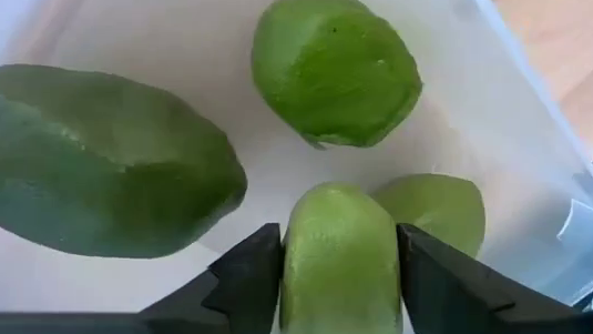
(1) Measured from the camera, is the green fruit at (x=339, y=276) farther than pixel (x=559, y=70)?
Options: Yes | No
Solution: No
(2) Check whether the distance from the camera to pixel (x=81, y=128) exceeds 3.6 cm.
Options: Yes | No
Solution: Yes
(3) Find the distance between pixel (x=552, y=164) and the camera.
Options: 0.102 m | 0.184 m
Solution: 0.184 m
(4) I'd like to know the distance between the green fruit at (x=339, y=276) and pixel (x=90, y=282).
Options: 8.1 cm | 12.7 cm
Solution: 12.7 cm
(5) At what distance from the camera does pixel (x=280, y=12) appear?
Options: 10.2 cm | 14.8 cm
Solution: 10.2 cm
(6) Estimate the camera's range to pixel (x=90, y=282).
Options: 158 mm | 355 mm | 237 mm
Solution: 158 mm
